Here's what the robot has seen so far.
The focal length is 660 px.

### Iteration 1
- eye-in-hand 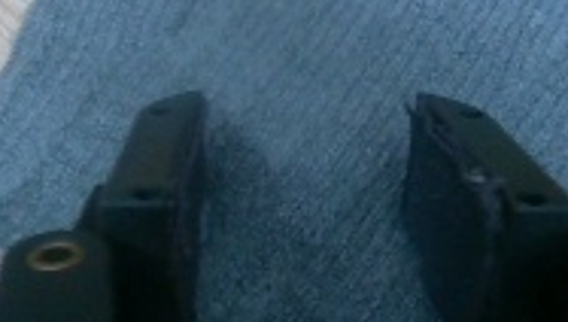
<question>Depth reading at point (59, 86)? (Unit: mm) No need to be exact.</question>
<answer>103 mm.</answer>
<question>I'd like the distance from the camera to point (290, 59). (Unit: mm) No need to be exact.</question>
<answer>105 mm.</answer>
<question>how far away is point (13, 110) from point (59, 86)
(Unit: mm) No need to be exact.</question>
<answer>9 mm.</answer>

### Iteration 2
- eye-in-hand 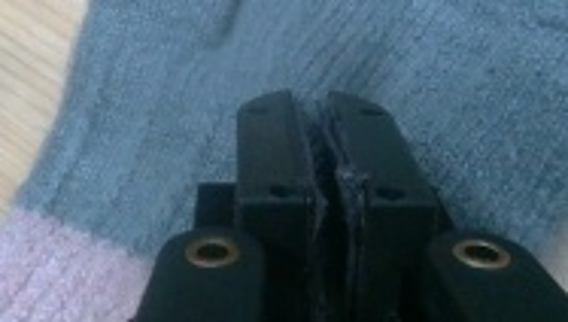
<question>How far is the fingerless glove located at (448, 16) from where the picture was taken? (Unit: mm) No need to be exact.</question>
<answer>107 mm.</answer>
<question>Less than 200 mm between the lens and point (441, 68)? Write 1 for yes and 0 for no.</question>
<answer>1</answer>

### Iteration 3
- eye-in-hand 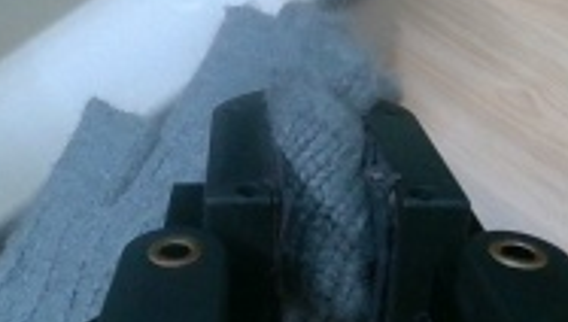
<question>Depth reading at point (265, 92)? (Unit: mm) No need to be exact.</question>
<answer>100 mm.</answer>

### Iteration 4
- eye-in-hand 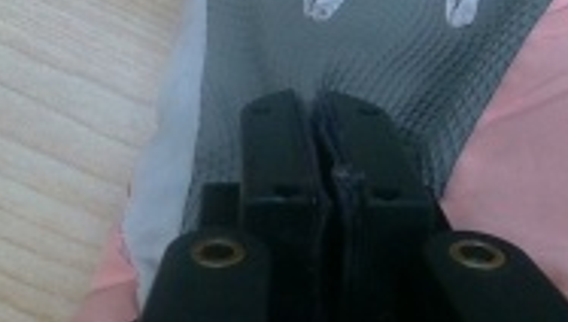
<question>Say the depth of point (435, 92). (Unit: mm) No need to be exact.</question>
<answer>110 mm.</answer>
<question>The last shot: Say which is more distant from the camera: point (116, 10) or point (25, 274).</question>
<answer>Point (116, 10).</answer>

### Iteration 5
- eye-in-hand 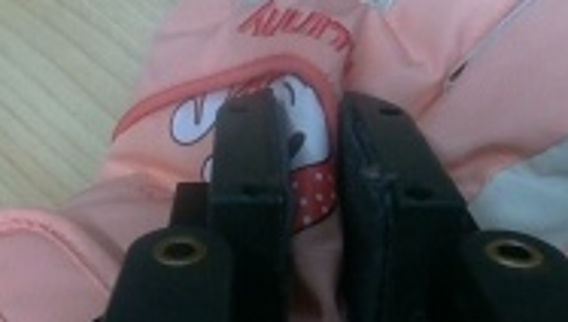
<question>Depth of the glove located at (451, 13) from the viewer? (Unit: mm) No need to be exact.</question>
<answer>115 mm.</answer>
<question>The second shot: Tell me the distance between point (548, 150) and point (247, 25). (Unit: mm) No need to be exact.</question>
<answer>51 mm.</answer>
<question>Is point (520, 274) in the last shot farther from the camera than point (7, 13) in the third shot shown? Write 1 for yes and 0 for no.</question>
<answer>0</answer>
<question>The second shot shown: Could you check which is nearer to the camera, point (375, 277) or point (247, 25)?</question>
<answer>Point (375, 277).</answer>
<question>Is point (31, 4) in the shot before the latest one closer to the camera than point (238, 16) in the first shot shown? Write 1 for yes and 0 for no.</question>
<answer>0</answer>
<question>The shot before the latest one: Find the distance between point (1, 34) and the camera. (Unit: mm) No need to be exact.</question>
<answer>145 mm.</answer>
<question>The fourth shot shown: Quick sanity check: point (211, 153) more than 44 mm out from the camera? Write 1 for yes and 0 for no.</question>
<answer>1</answer>
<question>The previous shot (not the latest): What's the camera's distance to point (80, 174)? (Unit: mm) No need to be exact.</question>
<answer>133 mm.</answer>
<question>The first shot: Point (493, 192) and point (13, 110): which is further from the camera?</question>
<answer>Point (13, 110).</answer>
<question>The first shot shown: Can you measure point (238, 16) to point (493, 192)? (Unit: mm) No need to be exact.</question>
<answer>54 mm.</answer>
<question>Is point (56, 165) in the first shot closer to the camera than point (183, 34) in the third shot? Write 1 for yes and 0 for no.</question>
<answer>1</answer>
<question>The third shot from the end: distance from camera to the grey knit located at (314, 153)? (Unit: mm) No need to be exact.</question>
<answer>90 mm.</answer>
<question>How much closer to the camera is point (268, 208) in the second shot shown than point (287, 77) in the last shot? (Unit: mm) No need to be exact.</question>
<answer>33 mm.</answer>
